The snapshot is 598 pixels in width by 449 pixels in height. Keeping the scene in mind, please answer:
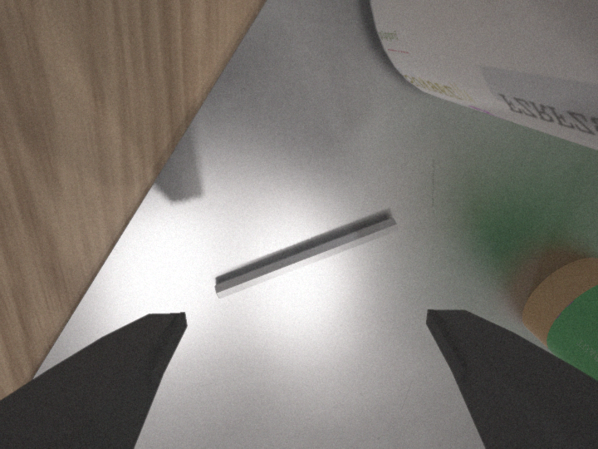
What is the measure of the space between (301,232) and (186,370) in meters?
0.07

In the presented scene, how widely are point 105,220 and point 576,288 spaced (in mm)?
189

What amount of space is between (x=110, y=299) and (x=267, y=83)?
8.5 centimetres

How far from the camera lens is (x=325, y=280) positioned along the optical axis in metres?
0.13

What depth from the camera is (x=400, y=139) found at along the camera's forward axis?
4.40 inches

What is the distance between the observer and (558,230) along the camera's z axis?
0.15 metres

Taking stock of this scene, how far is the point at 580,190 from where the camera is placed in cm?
14.2

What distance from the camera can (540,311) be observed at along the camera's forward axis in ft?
0.54

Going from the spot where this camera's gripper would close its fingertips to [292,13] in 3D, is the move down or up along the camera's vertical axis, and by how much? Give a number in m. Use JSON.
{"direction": "up", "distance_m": 0.076}

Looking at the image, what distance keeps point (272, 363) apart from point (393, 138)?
0.10 metres

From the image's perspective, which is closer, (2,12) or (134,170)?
(2,12)

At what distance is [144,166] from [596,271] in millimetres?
189

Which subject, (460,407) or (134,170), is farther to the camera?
(460,407)

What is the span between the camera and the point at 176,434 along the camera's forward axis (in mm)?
159

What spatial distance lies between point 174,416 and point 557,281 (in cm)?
18.1

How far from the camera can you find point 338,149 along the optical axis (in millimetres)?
108

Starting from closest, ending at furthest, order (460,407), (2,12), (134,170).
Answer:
(2,12) → (134,170) → (460,407)

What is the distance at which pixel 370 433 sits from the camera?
0.651 ft

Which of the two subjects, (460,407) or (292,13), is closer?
(292,13)

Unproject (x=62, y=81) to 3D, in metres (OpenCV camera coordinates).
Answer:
(-0.058, -0.035, 0.086)

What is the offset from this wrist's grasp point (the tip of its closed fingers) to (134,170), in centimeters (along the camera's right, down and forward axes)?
(-4.8, -3.9, 1.0)

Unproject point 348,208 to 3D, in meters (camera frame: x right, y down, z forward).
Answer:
(0.017, -0.006, 0.120)

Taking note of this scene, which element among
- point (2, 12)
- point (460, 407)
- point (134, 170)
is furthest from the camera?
point (460, 407)

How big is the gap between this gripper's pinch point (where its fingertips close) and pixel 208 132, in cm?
5.6

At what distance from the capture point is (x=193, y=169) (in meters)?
0.10

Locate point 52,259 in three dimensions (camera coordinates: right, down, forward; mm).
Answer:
(-75, 11, 108)

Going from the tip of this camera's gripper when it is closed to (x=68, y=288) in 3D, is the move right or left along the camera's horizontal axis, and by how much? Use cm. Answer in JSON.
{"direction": "left", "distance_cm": 7.6}
